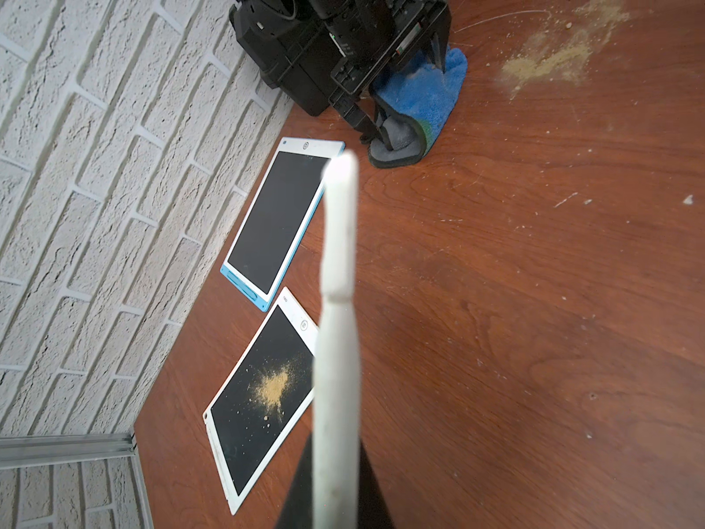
In the depth comparison of pixel (258, 401) and pixel (182, 205), the closer one is pixel (258, 401).
In camera coordinates, pixel (12, 306) has a depth of 18.2 inches.
Of pixel (125, 344) and pixel (116, 51), the camera is farther from pixel (125, 344).
Looking at pixel (257, 380) and pixel (92, 349), the one further back is pixel (92, 349).
The real-world distance between pixel (182, 205) and pixel (258, 401) is approximately 15.4 inches.
